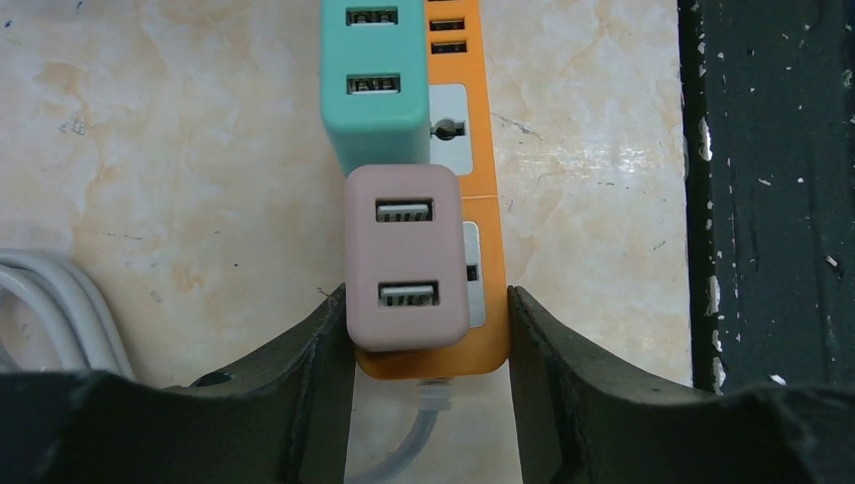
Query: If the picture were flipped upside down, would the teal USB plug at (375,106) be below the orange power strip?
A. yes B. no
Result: A. yes
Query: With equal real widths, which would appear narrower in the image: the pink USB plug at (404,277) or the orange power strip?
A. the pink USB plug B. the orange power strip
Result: B. the orange power strip
